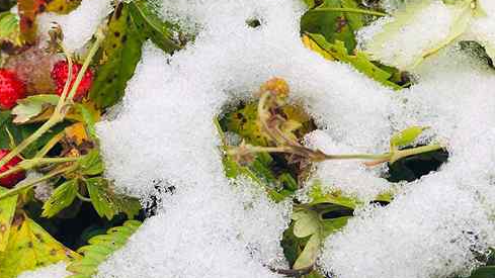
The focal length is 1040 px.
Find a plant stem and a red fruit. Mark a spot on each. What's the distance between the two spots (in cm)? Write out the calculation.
Plant stem: at (27, 185), depth ≈ 27.0 cm
Red fruit: at (75, 70), depth ≈ 28.8 cm
Difference in the image plane ≈ 3.3 cm
Depth difference = 28.8 - 27.0 = 1.8 cm
Distance = sqrt(difference in the image plane^2 + depth difference^2) = sqrt(3.3^2 + 1.8^2) = 3.8 cm
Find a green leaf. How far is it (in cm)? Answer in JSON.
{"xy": [410, 17], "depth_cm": 27.7}
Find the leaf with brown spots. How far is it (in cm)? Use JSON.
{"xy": [116, 59], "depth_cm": 28.4}
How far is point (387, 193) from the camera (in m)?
0.251
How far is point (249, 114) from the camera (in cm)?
27.1
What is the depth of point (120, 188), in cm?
26.2
